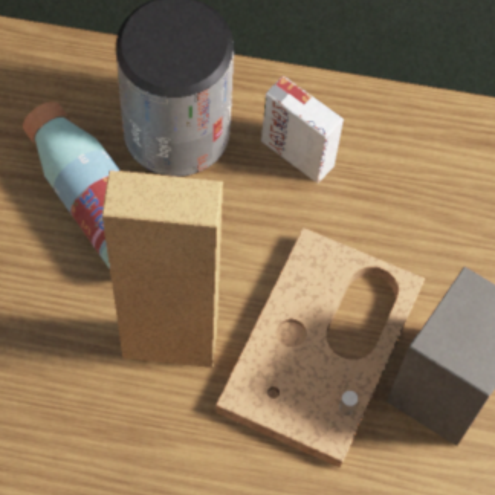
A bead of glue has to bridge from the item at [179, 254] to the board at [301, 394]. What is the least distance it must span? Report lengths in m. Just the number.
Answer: 0.015
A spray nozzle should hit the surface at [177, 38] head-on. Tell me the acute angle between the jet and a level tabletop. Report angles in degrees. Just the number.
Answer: 90
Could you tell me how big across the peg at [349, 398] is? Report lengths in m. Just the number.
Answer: 0.010
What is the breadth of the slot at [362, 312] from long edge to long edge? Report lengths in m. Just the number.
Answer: 0.033
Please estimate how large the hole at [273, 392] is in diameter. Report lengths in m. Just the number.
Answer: 0.008
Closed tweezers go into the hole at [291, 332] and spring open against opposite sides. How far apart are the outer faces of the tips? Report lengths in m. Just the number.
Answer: 0.020
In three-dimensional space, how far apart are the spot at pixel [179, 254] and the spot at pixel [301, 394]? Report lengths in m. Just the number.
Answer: 0.174
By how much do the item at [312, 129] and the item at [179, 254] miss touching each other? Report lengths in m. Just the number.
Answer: 0.130
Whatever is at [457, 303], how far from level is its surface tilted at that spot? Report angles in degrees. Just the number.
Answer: 0
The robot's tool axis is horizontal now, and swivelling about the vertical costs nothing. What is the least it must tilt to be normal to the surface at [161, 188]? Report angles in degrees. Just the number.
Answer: 90
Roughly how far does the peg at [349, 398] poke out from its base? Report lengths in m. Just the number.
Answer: 0.020
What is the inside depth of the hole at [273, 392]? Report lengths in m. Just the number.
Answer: 0.007
